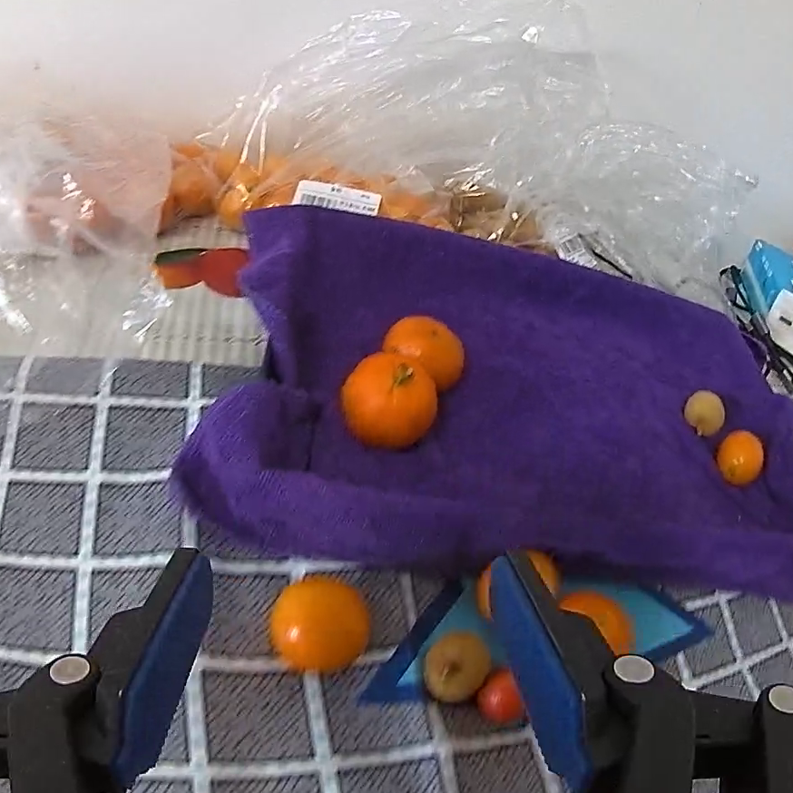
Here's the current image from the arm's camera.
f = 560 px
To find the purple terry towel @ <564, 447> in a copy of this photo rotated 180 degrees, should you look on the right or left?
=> left
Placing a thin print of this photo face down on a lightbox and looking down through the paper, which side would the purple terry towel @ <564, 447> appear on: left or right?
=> left
